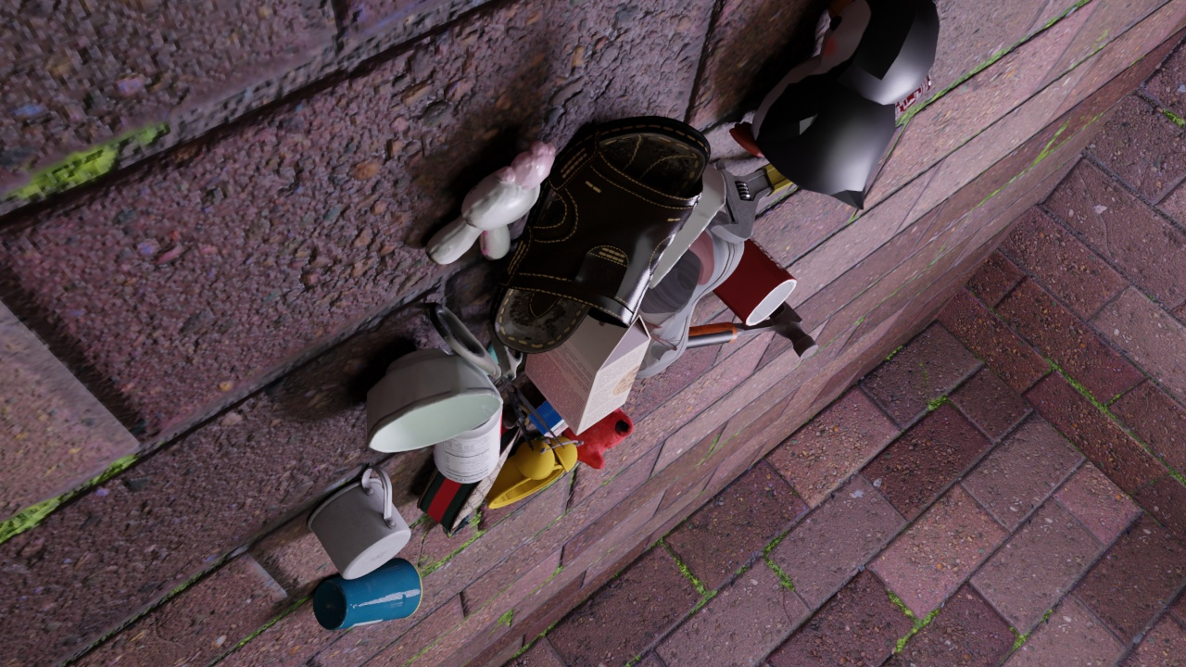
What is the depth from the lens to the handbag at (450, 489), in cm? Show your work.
Edges: (517, 423), (451, 534)
Real size across the view ~ 15.3 cm
Apparent size = sqrt((517 - 451)**2 + (534 - 423)**2) = 129 px
Focal length ~ 850 px
Distance from the camera = focal length * real size / apparent size = 850 * 15.3 / 129 = 100.8 cm
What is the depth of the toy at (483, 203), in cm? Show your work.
Edges: (544, 142), (443, 265)
Real size across the view ~ 11.4 cm
Apparent size = sqrt((544 - 443)**2 + (265 - 142)**2) = 159 px
Distance from the camera = focal length * real size / apparent size = 850 * 11.4 / 159 = 60.9 cm
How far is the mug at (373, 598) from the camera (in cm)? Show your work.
Edges: (314, 613), (421, 581)
Real size across the view ~ 13.9 cm
Apparent size = sqrt((421 - 314)**2 + (613 - 581)**2) = 112 px
Distance from the camera = focal length * real size / apparent size = 850 * 13.9 / 112 = 105.5 cm
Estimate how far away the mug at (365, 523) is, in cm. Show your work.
Edges: (310, 529), (389, 478)
Real size across the view ~ 9.7 cm
Apparent size = sqrt((389 - 310)**2 + (529 - 478)**2) = 94 px
Distance from the camera = focal length * real size / apparent size = 850 * 9.7 / 94 = 87.7 cm
